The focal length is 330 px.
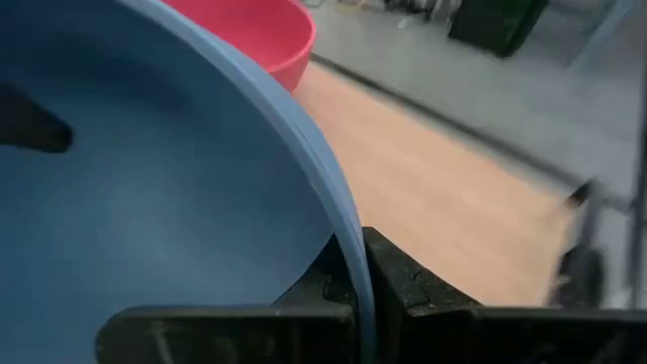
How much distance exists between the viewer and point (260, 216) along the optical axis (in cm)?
12.2

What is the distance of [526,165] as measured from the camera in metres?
1.643

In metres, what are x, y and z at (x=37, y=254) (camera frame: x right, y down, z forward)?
(-0.118, 0.029, 0.132)

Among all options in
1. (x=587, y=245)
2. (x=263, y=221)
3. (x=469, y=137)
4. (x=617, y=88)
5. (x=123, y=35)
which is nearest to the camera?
(x=123, y=35)

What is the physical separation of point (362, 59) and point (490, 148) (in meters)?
0.941

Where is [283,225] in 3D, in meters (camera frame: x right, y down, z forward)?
(-0.016, 0.016, 0.117)

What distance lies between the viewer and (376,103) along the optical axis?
0.343m

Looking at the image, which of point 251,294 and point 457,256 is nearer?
point 251,294

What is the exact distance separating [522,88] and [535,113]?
0.757ft

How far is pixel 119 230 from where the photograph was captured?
0.447ft

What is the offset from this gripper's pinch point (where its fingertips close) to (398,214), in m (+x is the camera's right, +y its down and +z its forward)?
(0.048, 0.008, 0.160)

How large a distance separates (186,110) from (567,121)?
2.308m

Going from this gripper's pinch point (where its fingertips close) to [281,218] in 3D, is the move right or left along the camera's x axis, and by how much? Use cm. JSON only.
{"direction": "left", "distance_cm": 2.7}

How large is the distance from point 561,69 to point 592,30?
0.936 ft

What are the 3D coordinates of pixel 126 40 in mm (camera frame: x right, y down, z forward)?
(-59, -42, 95)

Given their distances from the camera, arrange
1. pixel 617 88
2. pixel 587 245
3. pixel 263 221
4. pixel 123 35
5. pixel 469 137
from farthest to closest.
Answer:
1. pixel 617 88
2. pixel 469 137
3. pixel 587 245
4. pixel 263 221
5. pixel 123 35

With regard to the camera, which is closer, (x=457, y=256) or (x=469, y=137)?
(x=457, y=256)

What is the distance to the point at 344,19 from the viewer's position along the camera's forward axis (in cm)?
231.5

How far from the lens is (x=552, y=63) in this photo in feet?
7.329

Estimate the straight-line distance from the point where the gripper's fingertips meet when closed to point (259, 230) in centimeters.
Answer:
3.9

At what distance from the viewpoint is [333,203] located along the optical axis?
67mm

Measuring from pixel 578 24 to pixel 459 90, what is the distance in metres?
1.169

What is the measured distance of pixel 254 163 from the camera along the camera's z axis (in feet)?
0.369

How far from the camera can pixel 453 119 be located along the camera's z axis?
179.7 centimetres

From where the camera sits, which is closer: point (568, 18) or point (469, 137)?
point (469, 137)

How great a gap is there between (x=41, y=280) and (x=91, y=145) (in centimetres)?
6.2

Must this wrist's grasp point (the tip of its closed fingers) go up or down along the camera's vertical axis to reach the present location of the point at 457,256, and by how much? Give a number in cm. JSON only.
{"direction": "down", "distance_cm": 3.8}
